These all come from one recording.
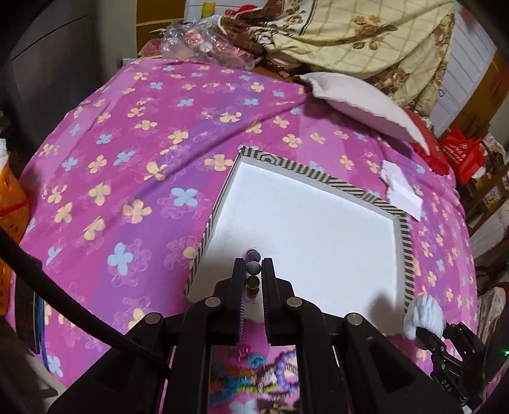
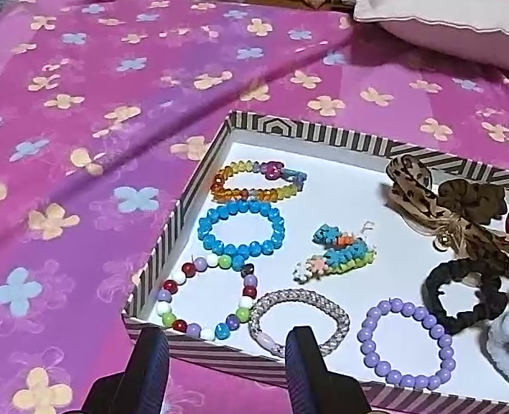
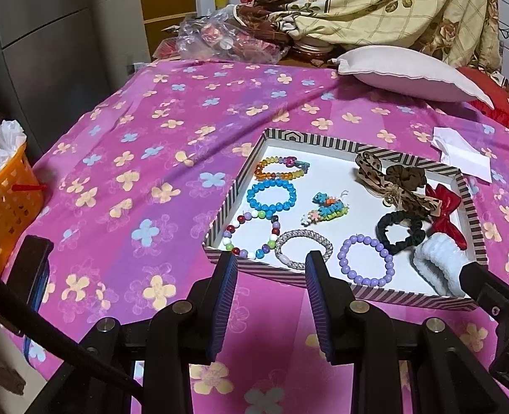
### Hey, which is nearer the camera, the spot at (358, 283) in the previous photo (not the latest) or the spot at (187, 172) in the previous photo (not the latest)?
spot at (358, 283) in the previous photo (not the latest)

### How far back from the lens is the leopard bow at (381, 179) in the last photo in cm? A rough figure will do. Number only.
32

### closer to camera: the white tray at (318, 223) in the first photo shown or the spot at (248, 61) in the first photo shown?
white tray at (318, 223) in the first photo shown

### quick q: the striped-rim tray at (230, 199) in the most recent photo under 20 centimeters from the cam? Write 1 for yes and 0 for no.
0

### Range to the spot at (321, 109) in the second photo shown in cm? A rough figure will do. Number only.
48

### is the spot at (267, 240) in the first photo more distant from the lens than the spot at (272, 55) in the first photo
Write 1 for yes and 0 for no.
0

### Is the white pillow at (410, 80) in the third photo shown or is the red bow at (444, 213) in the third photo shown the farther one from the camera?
white pillow

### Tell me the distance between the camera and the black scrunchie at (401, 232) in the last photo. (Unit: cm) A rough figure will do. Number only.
29

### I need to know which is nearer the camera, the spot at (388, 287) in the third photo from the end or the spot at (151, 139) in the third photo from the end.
spot at (388, 287) in the third photo from the end

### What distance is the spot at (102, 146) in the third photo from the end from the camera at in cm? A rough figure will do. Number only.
28

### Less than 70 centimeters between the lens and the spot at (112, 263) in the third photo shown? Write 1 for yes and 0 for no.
1

